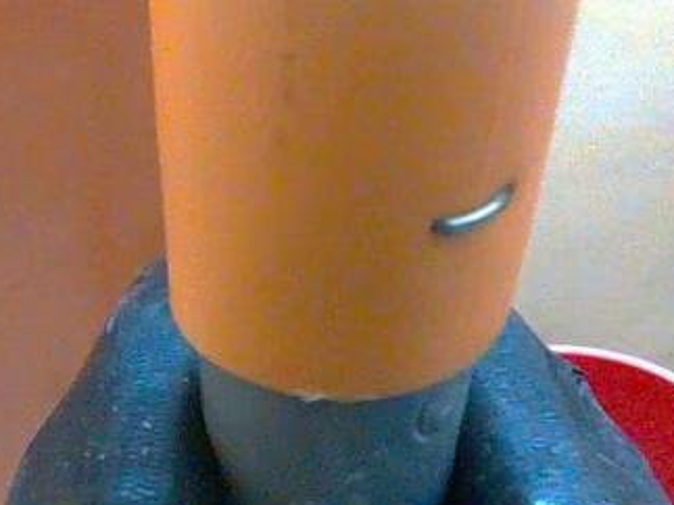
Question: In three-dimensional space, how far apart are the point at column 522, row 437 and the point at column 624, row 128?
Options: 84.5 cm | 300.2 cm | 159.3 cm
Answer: 84.5 cm

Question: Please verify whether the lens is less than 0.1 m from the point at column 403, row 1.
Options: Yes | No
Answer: Yes

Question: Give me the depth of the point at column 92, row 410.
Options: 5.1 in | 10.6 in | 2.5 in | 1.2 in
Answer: 2.5 in

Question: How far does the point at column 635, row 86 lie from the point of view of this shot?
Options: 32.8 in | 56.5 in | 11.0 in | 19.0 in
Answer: 32.8 in

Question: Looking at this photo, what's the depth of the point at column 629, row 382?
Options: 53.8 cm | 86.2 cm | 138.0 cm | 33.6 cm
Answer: 86.2 cm

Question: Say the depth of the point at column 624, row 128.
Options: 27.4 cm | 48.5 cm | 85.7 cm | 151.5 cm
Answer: 85.7 cm

